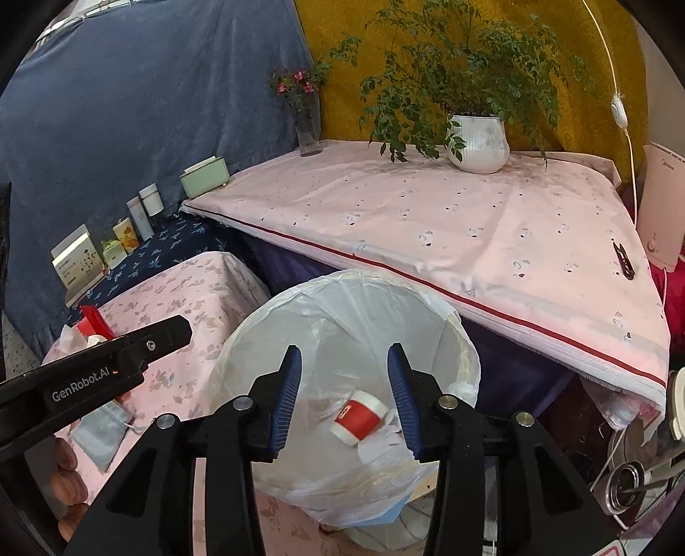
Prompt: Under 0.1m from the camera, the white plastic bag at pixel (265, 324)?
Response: no

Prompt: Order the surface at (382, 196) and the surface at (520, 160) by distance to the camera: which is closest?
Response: Of the surface at (382, 196) and the surface at (520, 160), the one in front from the camera's view is the surface at (382, 196).

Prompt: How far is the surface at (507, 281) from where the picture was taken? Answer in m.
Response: From where the picture was taken, the surface at (507, 281) is about 0.23m away.

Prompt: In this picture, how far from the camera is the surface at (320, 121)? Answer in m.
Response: In this image, the depth of the surface at (320, 121) is roughly 1.06m.

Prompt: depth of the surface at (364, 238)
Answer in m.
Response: In camera coordinates, the surface at (364, 238) has a depth of 0.34m.

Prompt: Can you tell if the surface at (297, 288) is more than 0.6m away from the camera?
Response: no

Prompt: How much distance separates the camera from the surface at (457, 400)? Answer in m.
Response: The distance between the lens and the surface at (457, 400) is 0.08m.

